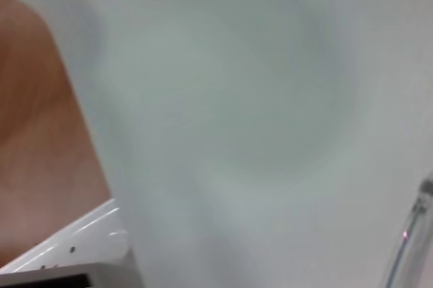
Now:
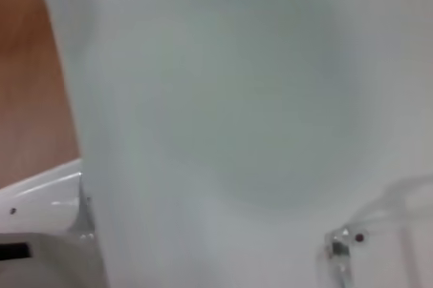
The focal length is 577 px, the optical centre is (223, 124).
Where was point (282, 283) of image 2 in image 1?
[296, 240]
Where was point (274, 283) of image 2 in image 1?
[289, 241]
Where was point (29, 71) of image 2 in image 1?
[69, 119]
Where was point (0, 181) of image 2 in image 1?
[59, 228]
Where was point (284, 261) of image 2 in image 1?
[294, 220]
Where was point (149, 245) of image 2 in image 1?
[173, 227]
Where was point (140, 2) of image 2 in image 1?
[131, 15]
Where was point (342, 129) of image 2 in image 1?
[326, 91]
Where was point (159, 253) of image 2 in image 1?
[182, 233]
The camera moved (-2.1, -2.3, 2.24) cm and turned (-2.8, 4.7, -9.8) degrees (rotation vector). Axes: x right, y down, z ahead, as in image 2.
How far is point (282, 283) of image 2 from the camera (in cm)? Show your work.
In image 1: (296, 240)
Lens distortion: small
With the camera's turn undone = (296, 240) rotated by (2.8, -4.7, 9.8) degrees = (230, 217)
Disparity in y = 217 − 283 = -66 px
Pixels from centre = 217 − 124 = 93 px
Depth = (focal length × move down − pixels from centre × move ahead) / disparity = (577 × (-2.3) − 93 × 2.24) / (-66) = (-1327.1 − 208.32) / (-66) = -1535.42 / (-66) = 23.3 cm
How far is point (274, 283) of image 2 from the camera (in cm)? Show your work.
In image 1: (289, 241)
Lens distortion: small
With the camera's turn undone = (289, 241) rotated by (2.8, -4.7, 9.8) degrees = (223, 217)
Disparity in y = 217 − 283 = -66 px
Pixels from centre = 217 − 124 = 93 px
Depth = (focal length × move down − pixels from centre × move ahead) / disparity = (577 × (-2.3) − 93 × 2.24) / (-66) = (-1327.1 − 208.32) / (-66) = -1535.42 / (-66) = 23.3 cm
